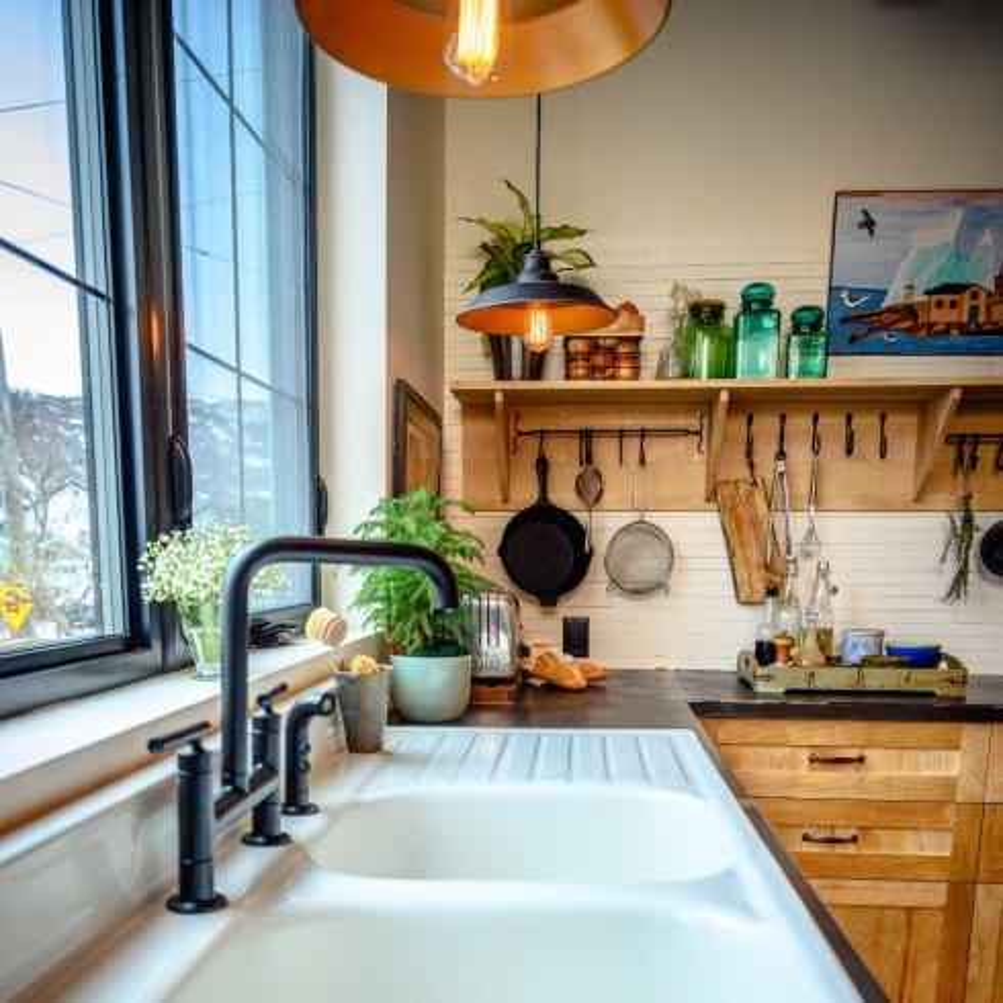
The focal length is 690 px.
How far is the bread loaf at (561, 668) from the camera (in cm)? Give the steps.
Endpoints: (530, 661), (587, 681)
Actual size: about 17.1 cm
Size in the image = sqrt((587 - 530)^2 + (681 - 661)^2) = 60 px
Depth = focal length * actual size / size in the image = 690 * 17.1 / 60 = 196.7 cm
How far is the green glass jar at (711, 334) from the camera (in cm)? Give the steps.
Endpoints: (708, 298), (708, 379)
Actual size: about 25.8 cm
Size in the image = 379 - 298 = 81 px
Depth = focal length * actual size / size in the image = 690 * 25.8 / 81 = 219.8 cm
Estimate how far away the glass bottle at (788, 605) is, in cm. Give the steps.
Endpoints: (794, 557), (789, 637)
Actual size: about 26.5 cm
Size in the image = sqrt((794 - 789)^2 + (637 - 557)^2) = 80 px
Depth = focal length * actual size / size in the image = 690 * 26.5 / 80 = 228.6 cm
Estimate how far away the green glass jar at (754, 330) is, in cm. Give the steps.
Endpoints: (756, 282), (756, 379)
Actual size: about 30.6 cm
Size in the image = 379 - 282 = 97 px
Depth = focal length * actual size / size in the image = 690 * 30.6 / 97 = 217.7 cm
